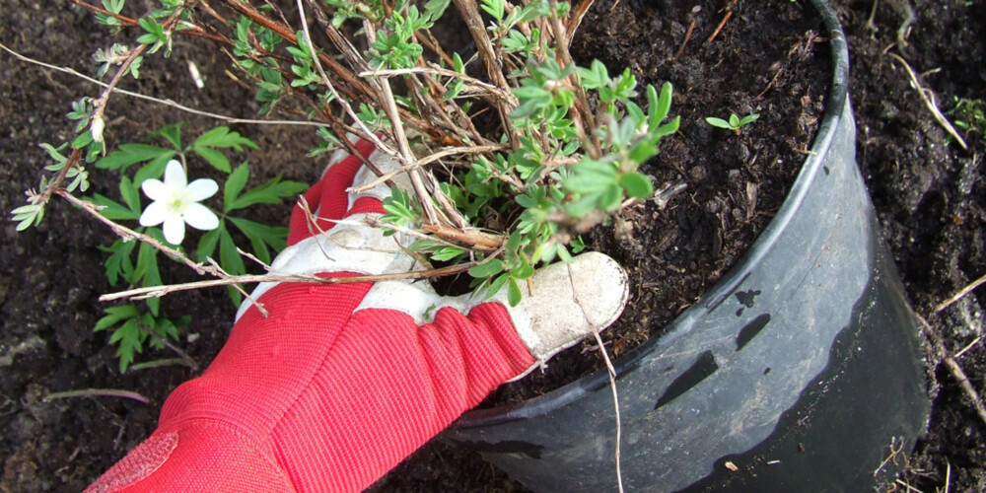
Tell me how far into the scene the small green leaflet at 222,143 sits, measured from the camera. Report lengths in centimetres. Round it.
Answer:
The depth is 43cm.
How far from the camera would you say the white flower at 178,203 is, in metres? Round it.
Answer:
Looks like 0.39m.
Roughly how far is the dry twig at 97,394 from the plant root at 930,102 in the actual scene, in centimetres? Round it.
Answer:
About 39cm, straight-line.
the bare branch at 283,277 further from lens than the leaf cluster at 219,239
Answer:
No
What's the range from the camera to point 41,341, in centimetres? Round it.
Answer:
Approximately 45cm.
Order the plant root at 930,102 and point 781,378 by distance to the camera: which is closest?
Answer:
I'd say point 781,378.
